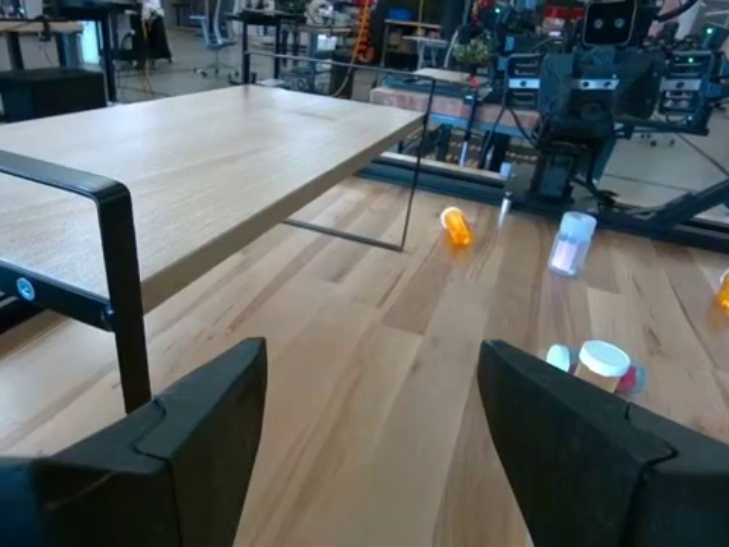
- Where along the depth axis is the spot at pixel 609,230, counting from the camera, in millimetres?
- 689 mm.
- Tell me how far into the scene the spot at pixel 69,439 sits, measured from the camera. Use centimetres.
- 27.0 cm.
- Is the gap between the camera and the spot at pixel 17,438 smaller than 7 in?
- No.
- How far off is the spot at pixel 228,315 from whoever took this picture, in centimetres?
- 39.6 cm.
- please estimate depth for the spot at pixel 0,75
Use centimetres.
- 268.7 cm.
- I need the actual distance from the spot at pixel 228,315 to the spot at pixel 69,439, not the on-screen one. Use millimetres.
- 152 mm.
